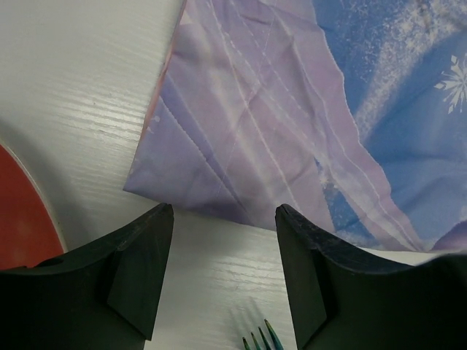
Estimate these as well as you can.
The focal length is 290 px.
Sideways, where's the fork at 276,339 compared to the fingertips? 3.2 cm to the right.
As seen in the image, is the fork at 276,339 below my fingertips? Yes.
